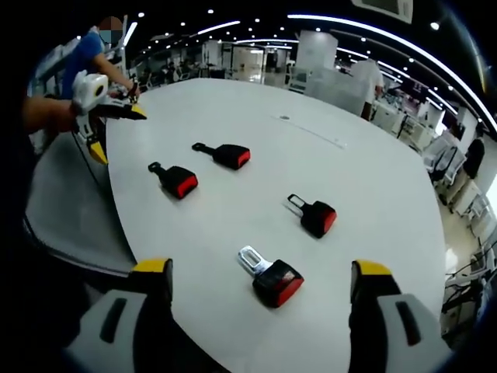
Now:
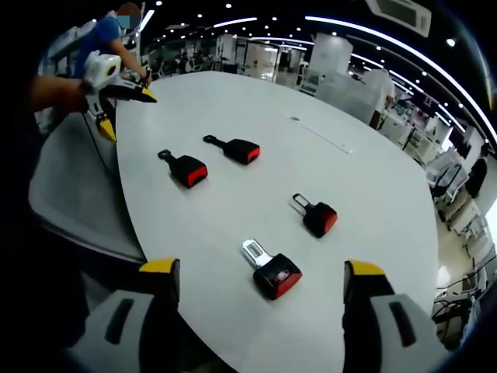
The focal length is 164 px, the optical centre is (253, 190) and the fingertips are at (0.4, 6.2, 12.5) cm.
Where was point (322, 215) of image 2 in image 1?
[320, 214]
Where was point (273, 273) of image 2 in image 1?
[273, 280]
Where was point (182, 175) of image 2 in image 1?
[172, 186]
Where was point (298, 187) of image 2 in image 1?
[292, 187]
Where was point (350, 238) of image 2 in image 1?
[350, 235]
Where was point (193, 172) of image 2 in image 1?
[183, 182]
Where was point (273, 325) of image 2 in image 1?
[276, 332]
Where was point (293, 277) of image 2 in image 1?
[294, 282]
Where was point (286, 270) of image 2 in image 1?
[287, 276]
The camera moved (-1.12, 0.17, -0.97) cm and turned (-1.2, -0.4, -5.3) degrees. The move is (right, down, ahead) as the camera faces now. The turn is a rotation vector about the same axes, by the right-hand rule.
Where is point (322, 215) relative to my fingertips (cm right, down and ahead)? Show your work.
Same point in image 1: (320, 214)
Lens distortion: small
Without the rotation = (320, 214) rotated by (1.2, 0.4, 5.3) degrees = (319, 217)
Disparity in x = 319 − 322 = -3 px, too small to triangulate
Estimated depth ≈ 24.4 cm
Right of the camera ≈ 11.1 cm
Down from the camera ≈ 4.1 cm
From the fingertips = (right, down, depth) − fingertips = (11.1, 4.1, 24.4) − (0.4, 6.2, 12.5) = (10.7, -2.1, 11.9) cm
Is that point where the fingertips would close? no
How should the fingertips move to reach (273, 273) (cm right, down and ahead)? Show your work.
Same point in image 1: (273, 280)
Lens distortion: too large to triangulate
Estimated depth ≈ 17.8 cm
Right of the camera ≈ 2.5 cm
Down from the camera ≈ 9.9 cm
From the fingertips = (right, down, depth) − fingertips = (2.5, 9.9, 17.8) − (0.4, 6.2, 12.5) = (2.1, 3.7, 5.3) cm
Is that point where the fingertips would close? no
